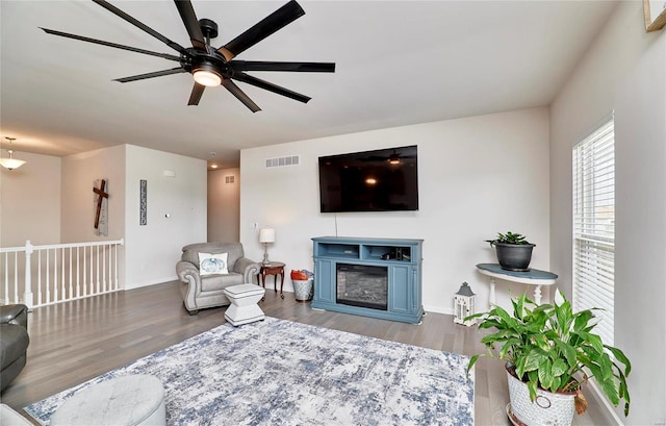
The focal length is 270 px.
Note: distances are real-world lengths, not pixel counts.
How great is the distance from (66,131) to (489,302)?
21.4 feet

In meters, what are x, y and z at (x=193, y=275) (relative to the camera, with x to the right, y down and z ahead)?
(-1.87, 0.83, 3.65)

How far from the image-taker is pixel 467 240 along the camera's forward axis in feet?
11.8

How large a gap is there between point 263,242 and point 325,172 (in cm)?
159

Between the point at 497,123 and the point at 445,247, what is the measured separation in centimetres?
171

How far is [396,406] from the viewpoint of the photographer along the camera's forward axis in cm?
185

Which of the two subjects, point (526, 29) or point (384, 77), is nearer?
point (526, 29)

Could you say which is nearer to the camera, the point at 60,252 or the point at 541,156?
the point at 541,156

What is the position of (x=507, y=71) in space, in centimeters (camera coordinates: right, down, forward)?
(158, -128, 248)

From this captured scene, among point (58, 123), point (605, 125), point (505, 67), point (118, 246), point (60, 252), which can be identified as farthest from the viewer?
point (60, 252)

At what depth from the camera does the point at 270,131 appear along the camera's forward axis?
14.0 ft

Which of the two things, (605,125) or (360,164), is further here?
(360,164)

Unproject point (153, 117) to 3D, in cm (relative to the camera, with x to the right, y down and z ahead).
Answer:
(-236, -126, 360)

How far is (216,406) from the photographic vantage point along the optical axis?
6.04 feet

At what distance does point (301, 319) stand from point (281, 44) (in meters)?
3.01

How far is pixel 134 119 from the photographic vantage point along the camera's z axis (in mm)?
3686

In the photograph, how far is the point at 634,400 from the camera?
1.51 metres

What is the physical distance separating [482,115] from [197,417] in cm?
417

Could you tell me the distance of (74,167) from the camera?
230 inches

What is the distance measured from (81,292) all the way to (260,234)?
10.9ft

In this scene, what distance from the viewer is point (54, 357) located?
2510mm

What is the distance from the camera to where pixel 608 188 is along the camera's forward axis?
1.94m

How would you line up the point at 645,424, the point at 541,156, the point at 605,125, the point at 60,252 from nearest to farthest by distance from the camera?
the point at 645,424
the point at 605,125
the point at 541,156
the point at 60,252
